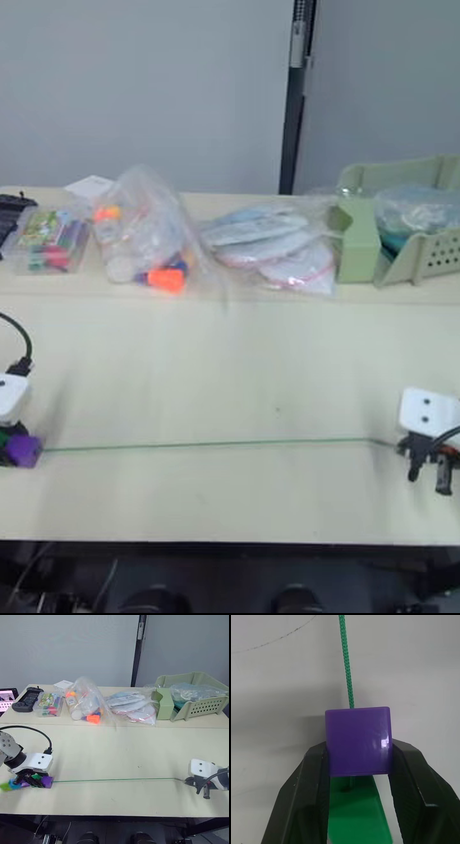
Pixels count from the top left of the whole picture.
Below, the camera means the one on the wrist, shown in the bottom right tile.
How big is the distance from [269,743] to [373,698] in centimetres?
6.6

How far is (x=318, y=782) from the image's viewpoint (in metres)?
0.064

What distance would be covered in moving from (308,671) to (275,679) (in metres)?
0.020

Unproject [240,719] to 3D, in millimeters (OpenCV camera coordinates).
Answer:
(-60, -6, 108)

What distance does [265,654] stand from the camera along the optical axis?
0.106 meters

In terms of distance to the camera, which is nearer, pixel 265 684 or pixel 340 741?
pixel 340 741

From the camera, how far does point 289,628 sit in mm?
106

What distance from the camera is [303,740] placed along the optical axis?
0.365ft

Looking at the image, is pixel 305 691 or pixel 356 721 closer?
pixel 356 721

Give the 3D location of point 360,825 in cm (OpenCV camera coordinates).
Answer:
(0.7, 4.6, 9.2)

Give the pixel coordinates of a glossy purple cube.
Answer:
(359, 740)

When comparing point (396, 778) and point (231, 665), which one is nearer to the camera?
point (396, 778)

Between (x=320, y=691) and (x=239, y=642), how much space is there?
0.172ft

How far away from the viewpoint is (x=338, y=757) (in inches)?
3.28

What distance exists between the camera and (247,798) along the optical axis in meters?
0.112

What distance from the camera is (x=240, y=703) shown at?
10.7 centimetres

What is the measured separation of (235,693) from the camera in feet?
0.351

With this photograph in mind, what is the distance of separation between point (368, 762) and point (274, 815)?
0.135ft
